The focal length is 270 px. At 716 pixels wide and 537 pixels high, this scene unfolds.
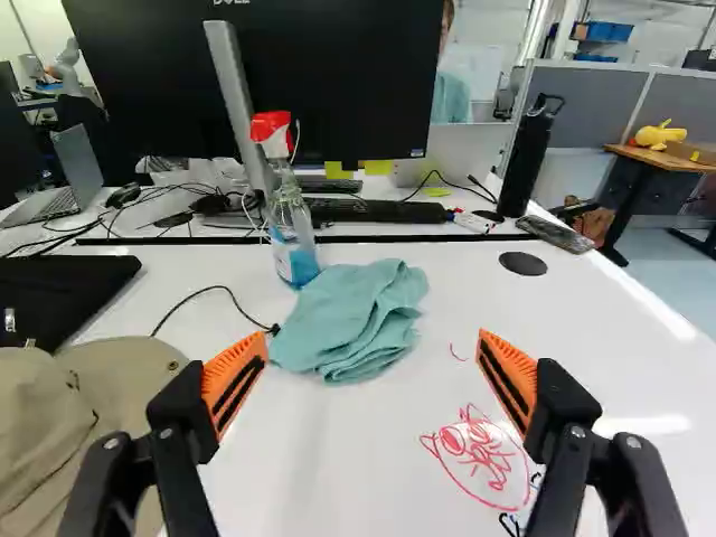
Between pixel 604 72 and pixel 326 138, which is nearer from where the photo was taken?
pixel 326 138

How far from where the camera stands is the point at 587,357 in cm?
35.6

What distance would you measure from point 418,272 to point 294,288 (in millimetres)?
228

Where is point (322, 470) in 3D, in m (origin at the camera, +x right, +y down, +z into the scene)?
(-0.042, 0.182, 0.250)

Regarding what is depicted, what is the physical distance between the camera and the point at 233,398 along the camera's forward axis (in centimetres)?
14.0

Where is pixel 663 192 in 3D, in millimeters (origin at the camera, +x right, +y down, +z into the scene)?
(2330, -666, 2027)

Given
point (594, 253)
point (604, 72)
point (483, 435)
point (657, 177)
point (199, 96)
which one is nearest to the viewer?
point (483, 435)

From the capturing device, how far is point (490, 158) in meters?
0.849

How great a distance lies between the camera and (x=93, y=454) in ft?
0.309

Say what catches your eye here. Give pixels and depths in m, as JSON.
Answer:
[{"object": "spray bottle", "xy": [294, 233], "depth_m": 0.417}, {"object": "table", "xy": [319, 453], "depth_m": 0.261}, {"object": "green towel", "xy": [358, 317], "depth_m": 0.367}]

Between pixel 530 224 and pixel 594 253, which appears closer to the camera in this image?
pixel 594 253

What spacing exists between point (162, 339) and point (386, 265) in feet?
1.173

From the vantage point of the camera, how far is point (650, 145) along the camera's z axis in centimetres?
175.9

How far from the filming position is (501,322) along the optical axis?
1.350 feet

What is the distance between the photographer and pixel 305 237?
0.430m

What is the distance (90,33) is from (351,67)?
479 millimetres

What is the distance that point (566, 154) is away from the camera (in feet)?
6.469

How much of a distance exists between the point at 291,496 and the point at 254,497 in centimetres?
3.3
